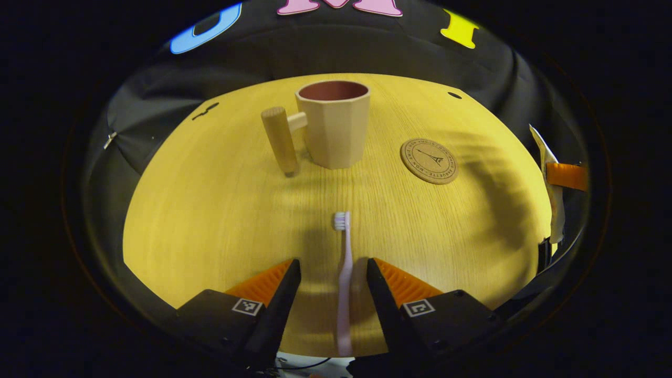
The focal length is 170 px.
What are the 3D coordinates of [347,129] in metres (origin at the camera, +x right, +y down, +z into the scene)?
(0.012, -0.070, 0.150)

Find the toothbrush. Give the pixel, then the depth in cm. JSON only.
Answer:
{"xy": [343, 273], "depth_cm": 14.1}

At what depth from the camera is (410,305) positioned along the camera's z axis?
0.207 ft

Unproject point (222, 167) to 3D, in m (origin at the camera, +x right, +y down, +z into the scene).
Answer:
(-0.183, -0.047, 0.225)

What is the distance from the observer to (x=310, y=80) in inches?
15.40

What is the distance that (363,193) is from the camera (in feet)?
0.636

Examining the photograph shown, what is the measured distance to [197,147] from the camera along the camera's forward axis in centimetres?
26.6

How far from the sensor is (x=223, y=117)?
318 mm

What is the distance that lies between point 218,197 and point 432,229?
0.281 meters

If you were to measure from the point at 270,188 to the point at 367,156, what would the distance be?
0.137m

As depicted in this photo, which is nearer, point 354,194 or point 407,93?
point 354,194

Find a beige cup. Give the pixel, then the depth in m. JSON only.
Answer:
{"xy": [336, 126], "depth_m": 0.145}

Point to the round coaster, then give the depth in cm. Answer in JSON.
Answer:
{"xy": [430, 160], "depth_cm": 21.5}

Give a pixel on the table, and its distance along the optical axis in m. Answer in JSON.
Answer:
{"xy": [209, 209], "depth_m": 0.185}

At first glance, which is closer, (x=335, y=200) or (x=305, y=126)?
(x=305, y=126)

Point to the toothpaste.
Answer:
[556, 209]

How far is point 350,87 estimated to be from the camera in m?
0.152

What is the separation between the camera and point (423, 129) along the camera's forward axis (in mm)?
255

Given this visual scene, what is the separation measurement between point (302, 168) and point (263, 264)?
5.49 inches

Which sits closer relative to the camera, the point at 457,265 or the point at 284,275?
the point at 284,275

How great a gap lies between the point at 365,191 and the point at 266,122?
13.6cm

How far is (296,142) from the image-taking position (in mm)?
241
